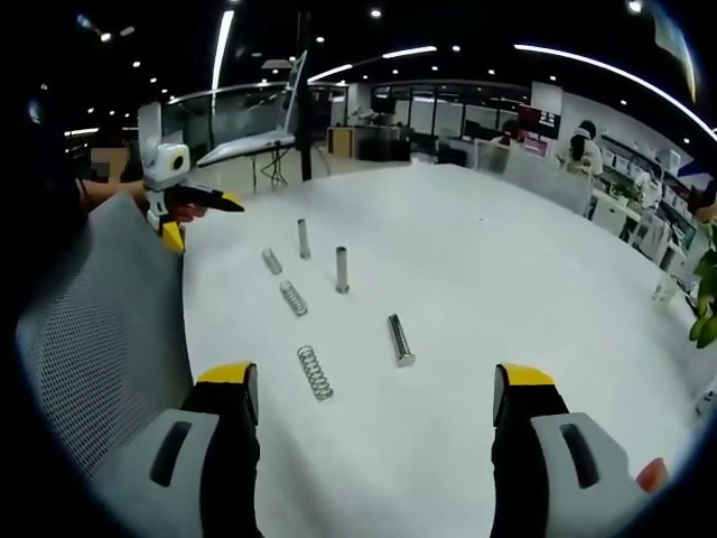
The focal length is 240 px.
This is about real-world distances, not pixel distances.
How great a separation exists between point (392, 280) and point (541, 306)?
0.746ft

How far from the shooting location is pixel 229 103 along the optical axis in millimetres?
3805

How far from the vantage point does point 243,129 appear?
4215 millimetres

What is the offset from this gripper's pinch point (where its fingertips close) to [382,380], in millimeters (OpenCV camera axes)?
(10, 40, 72)

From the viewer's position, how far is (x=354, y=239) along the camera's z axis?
16.26 inches

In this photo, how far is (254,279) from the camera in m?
0.311

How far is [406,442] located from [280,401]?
111mm

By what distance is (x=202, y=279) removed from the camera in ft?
1.002

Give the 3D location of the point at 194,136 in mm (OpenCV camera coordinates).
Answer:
(-4010, -3048, 3808)

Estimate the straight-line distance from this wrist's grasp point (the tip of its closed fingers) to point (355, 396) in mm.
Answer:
78

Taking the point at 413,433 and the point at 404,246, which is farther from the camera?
the point at 404,246

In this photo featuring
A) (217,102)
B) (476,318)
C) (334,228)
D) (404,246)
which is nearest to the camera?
(476,318)

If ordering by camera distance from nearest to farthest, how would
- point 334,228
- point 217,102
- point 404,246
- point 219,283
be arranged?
point 219,283 < point 404,246 < point 334,228 < point 217,102

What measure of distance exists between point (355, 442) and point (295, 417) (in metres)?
0.054

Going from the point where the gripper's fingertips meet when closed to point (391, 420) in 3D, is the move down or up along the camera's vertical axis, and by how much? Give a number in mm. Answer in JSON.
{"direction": "down", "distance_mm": 64}

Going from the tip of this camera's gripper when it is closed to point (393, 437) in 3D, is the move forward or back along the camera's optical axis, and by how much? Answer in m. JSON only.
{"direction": "forward", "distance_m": 0.027}

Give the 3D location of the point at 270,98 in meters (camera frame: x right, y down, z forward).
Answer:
(-2.192, -3.848, 4.081)

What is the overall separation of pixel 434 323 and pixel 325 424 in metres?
0.159

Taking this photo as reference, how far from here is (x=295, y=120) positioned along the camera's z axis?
0.539 meters

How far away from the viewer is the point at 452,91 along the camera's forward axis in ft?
12.667

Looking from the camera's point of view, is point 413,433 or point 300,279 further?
point 300,279

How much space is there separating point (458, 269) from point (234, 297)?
0.324 metres

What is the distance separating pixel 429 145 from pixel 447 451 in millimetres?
4348

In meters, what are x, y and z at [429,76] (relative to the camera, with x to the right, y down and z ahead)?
(1.407, -4.288, 3.953)

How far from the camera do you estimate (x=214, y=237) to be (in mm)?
419

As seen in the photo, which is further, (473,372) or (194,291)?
(194,291)

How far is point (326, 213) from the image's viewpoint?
510mm
